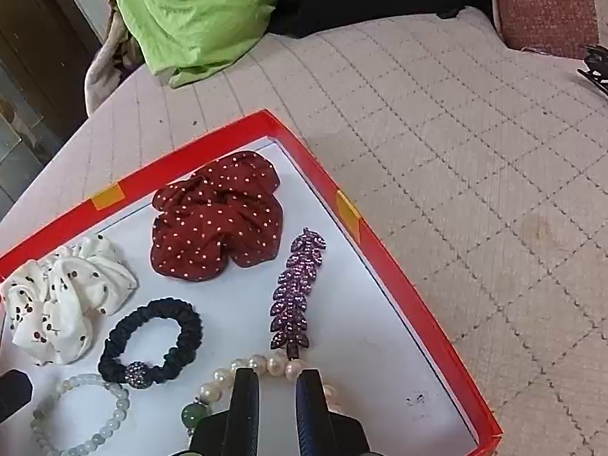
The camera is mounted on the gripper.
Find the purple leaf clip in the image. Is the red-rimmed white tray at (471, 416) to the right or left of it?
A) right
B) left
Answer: A
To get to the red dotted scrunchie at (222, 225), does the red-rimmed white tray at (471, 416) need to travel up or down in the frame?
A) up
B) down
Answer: A
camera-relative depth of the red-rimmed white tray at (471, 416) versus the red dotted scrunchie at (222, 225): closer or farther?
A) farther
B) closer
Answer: B
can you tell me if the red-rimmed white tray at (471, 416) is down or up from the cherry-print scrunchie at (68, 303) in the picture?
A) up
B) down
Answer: B
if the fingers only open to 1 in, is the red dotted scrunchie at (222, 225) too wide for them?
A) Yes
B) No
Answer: A
